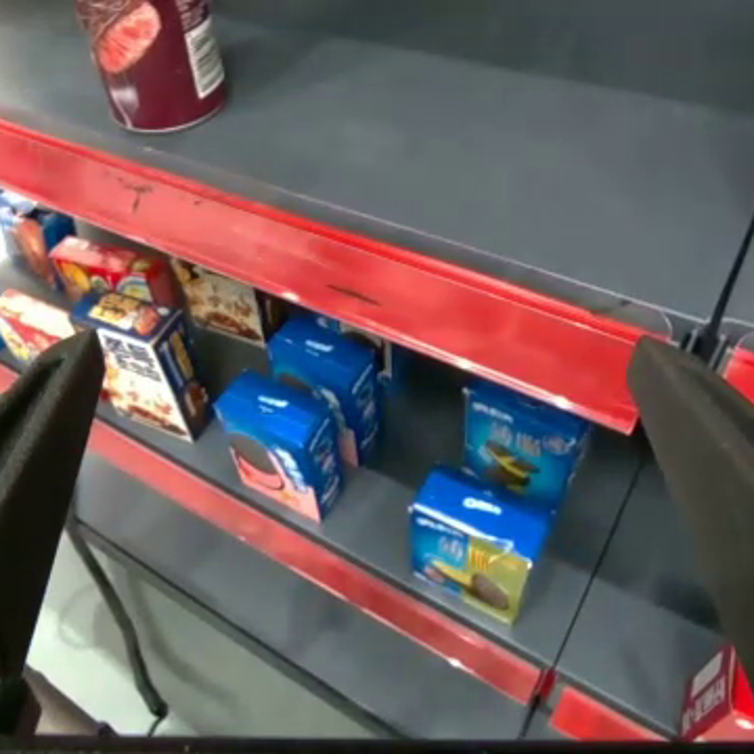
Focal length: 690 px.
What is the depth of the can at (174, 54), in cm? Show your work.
Actual size ≈ 6.2 cm
Endpoints: (99, 72), (217, 45)
Apparent size = √((217 - 99)² + (72 - 45)²) = 121 px
Distance = focal length × actual size / apparent size = 690 × 6.2 / 121 = 35.4 cm
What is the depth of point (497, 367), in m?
0.288
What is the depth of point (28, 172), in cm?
40.2
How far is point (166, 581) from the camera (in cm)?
108.9
